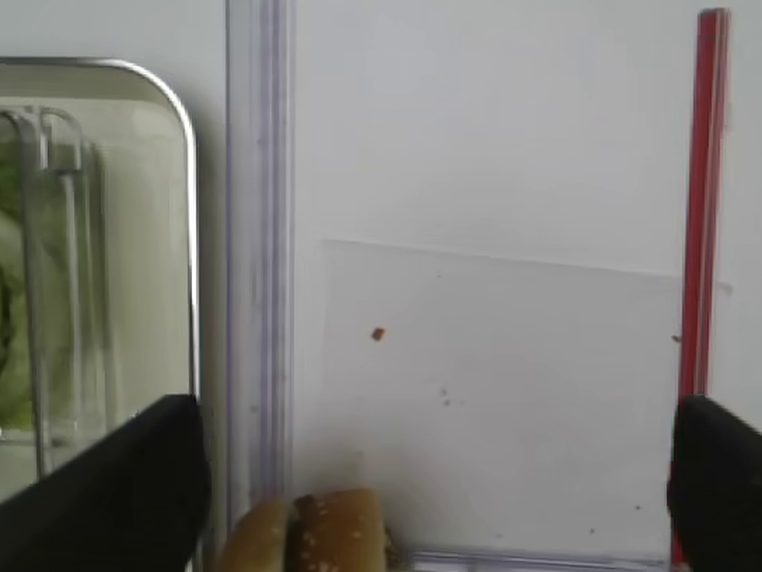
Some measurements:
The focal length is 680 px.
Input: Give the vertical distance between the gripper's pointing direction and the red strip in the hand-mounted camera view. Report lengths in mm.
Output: up by 44 millimeters
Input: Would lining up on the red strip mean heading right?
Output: yes
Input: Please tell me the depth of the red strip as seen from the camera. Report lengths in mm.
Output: 254 millimeters
